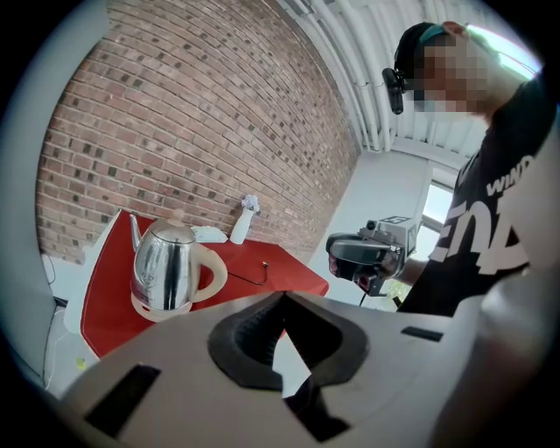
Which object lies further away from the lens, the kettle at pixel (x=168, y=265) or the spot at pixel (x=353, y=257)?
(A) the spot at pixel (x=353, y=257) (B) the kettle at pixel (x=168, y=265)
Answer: B
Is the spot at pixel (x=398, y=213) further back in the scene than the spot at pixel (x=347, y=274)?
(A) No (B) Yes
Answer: B
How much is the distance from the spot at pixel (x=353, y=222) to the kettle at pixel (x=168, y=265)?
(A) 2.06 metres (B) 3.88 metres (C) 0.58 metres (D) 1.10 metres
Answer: A
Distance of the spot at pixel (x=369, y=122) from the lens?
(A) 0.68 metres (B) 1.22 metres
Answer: B
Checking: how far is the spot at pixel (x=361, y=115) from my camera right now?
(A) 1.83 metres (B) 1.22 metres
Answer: B
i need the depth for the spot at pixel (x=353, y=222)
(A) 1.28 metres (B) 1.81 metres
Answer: B
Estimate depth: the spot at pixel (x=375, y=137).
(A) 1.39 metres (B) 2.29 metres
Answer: A
